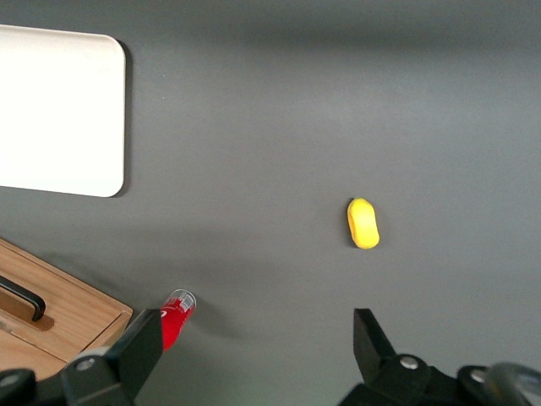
Find the depth of pixel <108, 156>. Give it in mm. No need to be exact. Answer in JSON. -> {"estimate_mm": 563}
Could you check if pixel <338, 348> is closer to the camera than 1000 millimetres? Answer in JSON. -> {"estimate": true}
Need depth of pixel <115, 361> from the camera. Give it in mm. No need to be exact. Answer in JSON. -> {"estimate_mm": 105}
Where along the depth axis is pixel <255, 217>, counting from the camera, in mm? No need to be exact. Answer in JSON. -> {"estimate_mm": 576}
From this vantage point, how far off is pixel <231, 267>, in mm? No need to be exact. Answer in JSON. -> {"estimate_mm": 597}
How far back from the lens is pixel <228, 68>, in mm? No need to be exact. Answer in JSON. -> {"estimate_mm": 528}
Compute the depth of pixel <248, 73> in camera coordinates. Give it in mm. No need to be exact. Answer in JSON. -> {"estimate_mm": 528}
